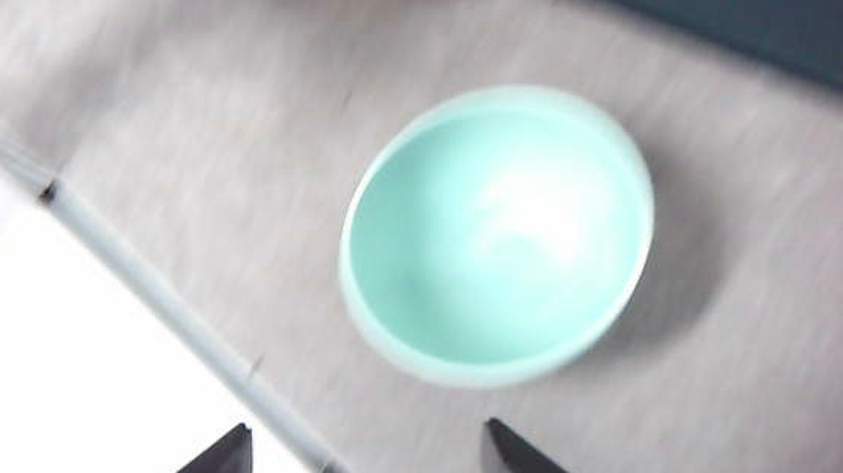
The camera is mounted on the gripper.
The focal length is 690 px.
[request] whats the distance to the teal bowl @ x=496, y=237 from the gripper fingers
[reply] 21.5 centimeters
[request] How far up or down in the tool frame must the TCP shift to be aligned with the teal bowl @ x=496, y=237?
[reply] down by 2.7 centimeters
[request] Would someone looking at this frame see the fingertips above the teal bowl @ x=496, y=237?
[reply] no
